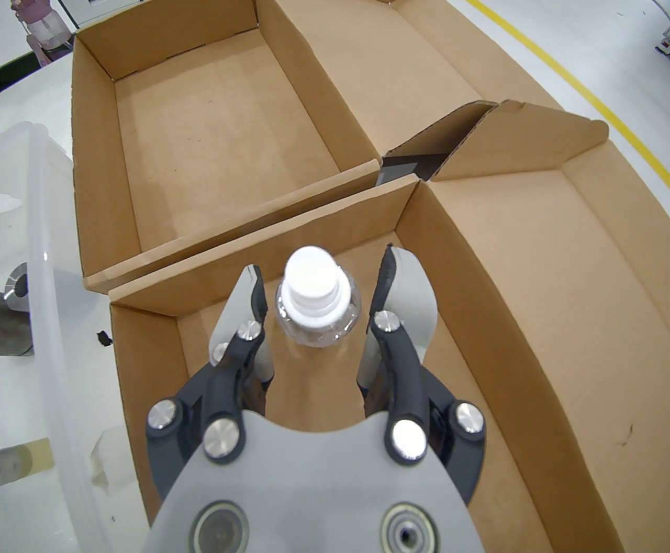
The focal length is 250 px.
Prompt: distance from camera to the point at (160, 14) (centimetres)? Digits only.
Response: 26.0

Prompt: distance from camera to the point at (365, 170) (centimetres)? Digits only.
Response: 16.4

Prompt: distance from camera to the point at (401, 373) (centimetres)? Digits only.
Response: 7.2

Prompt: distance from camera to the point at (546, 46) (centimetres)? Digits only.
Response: 123.6

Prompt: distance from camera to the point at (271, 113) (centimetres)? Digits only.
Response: 26.7

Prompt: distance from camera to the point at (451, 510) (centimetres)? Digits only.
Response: 4.6

